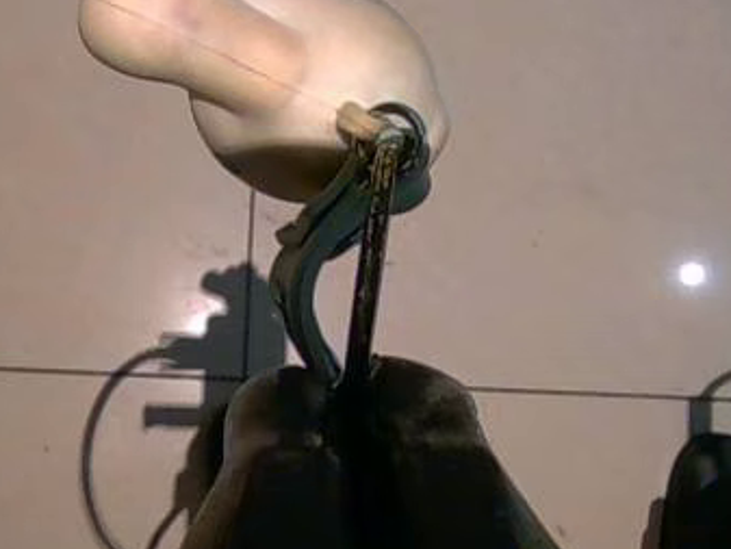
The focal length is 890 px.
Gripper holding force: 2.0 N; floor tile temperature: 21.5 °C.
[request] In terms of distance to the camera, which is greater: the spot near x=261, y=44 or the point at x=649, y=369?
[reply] The point at x=649, y=369.
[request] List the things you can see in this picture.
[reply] A pale rounded object with a strap and metal ring, gripper jaws, floor tiles, shadows, a dark object at the right edge
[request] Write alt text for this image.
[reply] A robot gripper holds a pale, rounded object by its dark strap above a tiled floor.
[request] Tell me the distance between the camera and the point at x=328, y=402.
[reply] That's 0.089 metres.
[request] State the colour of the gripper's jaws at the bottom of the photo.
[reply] The gripper's jaws are black.
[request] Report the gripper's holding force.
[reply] The gripper's holding force is 2.0 N.
